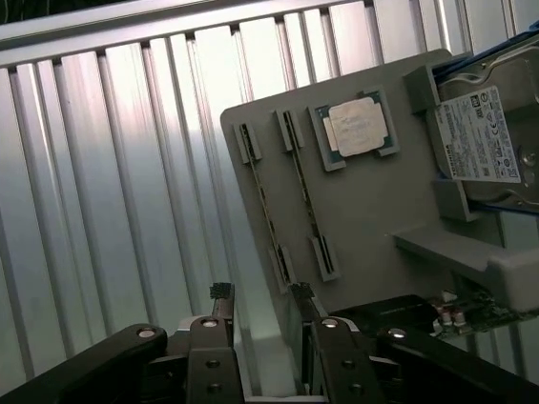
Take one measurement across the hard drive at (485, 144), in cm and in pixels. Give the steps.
Real span ~ 10.5 cm
Edges: (485, 54), (485, 205)
Span in pixels = 205 - 54 = 151 px
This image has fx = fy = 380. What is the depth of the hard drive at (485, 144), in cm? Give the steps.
Depth = focal length * real span / span in pixels = 380 * 10.5 / 151 = 26.4 cm
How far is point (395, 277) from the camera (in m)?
0.323
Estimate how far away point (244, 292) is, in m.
0.331
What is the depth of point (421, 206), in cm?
32.2
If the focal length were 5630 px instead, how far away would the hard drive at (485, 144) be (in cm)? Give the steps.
Depth = focal length * real span / span in pixels = 5630 * 10.5 / 151 = 391.5 cm
